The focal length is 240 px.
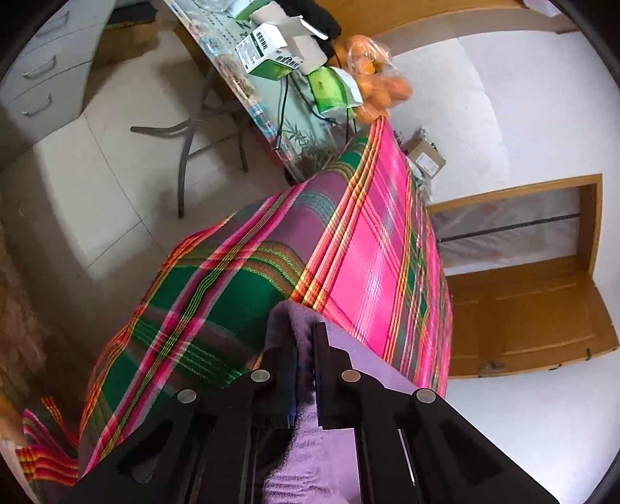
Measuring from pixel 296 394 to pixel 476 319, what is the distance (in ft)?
5.934

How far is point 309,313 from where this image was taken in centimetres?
12.5

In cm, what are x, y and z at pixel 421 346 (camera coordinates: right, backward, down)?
(19.0, -35.8, 13.5)

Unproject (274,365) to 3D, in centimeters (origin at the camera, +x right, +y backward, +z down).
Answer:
(-1.4, -8.8, 3.9)

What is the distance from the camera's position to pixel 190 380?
0.088 metres

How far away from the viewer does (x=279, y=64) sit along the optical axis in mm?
296

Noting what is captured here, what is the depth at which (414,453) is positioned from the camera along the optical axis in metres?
0.051

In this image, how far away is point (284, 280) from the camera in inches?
5.44

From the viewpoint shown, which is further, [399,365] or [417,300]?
[417,300]

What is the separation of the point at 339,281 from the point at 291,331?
0.074 meters

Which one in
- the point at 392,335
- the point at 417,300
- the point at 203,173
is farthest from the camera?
the point at 203,173

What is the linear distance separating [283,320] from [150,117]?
3.241ft

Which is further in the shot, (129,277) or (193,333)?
(129,277)

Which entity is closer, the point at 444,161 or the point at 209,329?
the point at 209,329

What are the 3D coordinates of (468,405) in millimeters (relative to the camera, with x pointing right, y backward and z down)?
(1040, -1103, 905)

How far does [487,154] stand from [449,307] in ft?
3.285

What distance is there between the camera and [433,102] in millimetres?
958

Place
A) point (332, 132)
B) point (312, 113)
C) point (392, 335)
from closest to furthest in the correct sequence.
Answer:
point (392, 335) < point (312, 113) < point (332, 132)

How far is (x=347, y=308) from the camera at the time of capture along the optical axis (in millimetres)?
187

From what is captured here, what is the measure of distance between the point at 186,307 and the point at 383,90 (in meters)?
0.719

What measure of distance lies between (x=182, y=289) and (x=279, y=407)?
4.12 inches

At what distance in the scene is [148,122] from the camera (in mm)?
631

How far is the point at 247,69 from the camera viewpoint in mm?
289
